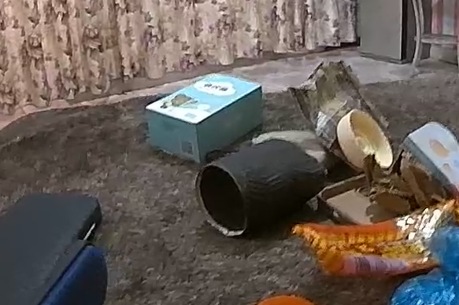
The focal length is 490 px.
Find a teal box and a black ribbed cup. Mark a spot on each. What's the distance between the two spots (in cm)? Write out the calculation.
Teal box: at (205, 116), depth ≈ 45.7 cm
Black ribbed cup: at (256, 187), depth ≈ 33.3 cm
Gap across the image ≈ 7.7 cm
Depth gap = 45.7 − 33.3 = 12.4 cm
Straight-line distance = √(gap across the image² + depth gap²) = √(7.7² + 12.4²) = 14.6 cm
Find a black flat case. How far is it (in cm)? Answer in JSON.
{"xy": [20, 250], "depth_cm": 30.0}
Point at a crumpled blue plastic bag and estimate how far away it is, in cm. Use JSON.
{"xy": [449, 285], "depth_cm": 23.8}
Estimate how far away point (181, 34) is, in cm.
268.4
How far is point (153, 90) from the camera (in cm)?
254.4
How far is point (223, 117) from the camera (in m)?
0.478
